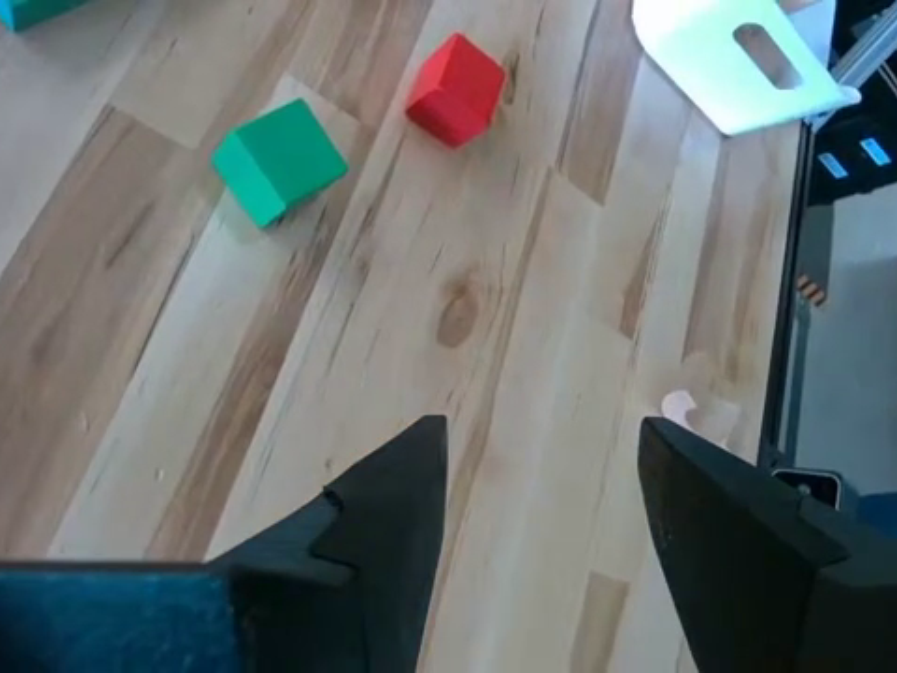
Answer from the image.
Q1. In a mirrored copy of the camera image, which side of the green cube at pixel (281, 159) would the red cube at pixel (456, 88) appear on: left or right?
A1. Left.

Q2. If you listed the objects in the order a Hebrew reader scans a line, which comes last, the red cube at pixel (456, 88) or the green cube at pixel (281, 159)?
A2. The green cube.

